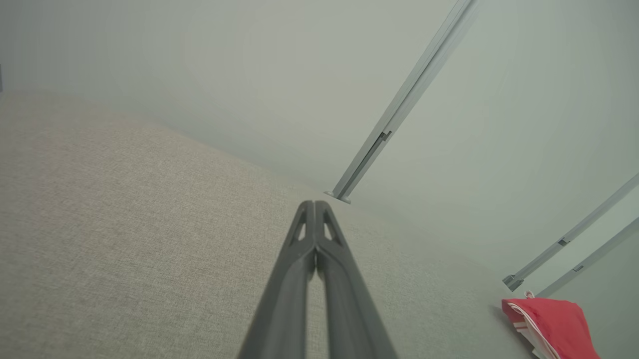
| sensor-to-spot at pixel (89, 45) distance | 0.538 metres |
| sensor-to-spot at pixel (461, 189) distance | 0.875 metres |
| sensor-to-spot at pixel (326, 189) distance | 0.811 metres |
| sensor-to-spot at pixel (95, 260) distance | 0.181 metres |
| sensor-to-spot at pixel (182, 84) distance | 0.609 metres |
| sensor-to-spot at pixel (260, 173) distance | 0.429 metres |
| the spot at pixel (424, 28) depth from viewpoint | 0.611 metres |
